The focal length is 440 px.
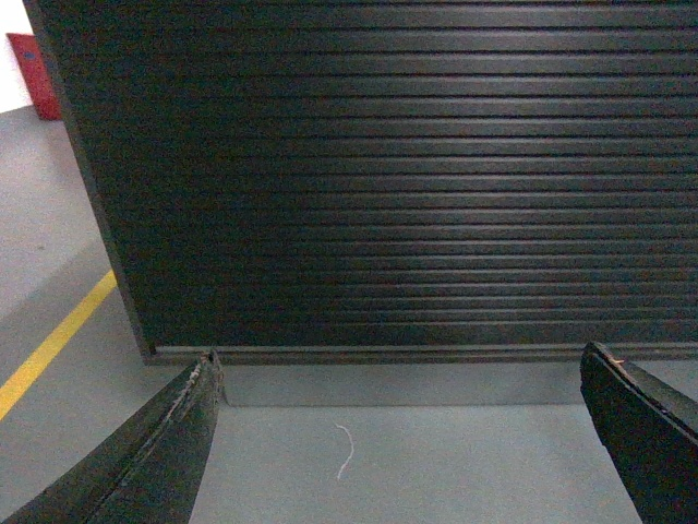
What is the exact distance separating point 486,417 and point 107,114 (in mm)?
732

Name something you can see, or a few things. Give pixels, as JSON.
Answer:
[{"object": "floor", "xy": [55, 344]}]

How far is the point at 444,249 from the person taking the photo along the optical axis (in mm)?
582

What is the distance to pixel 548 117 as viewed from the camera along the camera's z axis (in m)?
0.503

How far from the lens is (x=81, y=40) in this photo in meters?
0.462

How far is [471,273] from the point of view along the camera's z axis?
1.966ft

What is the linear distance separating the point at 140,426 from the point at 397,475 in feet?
2.136

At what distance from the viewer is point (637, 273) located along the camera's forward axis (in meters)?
0.610

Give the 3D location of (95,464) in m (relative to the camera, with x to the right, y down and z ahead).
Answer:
(-0.042, 0.031, 0.069)

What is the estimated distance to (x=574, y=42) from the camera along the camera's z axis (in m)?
0.463

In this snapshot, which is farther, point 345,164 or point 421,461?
point 421,461

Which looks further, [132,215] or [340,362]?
[340,362]

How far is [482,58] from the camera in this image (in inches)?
18.82

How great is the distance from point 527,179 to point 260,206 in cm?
33.1

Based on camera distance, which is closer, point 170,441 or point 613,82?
point 170,441

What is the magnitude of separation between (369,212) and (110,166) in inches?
12.39

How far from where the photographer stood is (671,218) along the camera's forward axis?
0.564 m

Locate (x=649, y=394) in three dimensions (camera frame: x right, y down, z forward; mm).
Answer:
(52, 22, 79)
